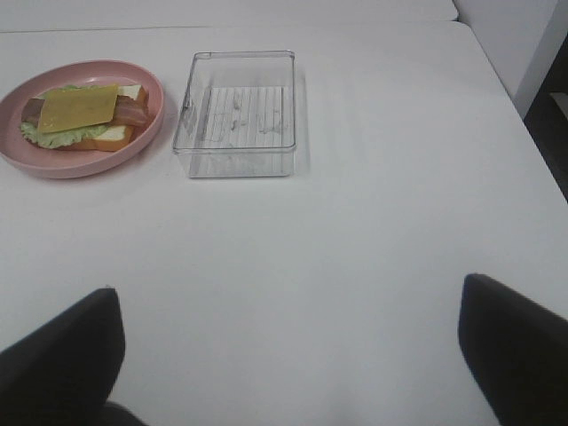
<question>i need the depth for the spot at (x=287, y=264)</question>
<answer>About 0.424 m</answer>
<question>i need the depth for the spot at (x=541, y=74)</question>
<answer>About 0.543 m</answer>
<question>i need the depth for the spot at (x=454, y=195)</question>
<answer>About 0.475 m</answer>
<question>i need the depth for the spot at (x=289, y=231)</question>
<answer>About 0.450 m</answer>
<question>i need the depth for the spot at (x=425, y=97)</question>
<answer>About 0.583 m</answer>
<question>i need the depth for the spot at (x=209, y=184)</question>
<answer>About 0.495 m</answer>
